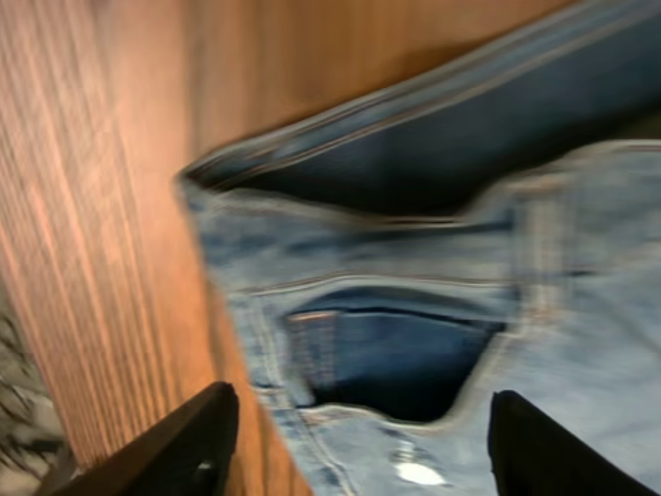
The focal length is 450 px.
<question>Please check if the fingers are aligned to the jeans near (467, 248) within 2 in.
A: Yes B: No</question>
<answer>A</answer>
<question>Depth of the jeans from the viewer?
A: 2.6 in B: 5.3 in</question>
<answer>B</answer>
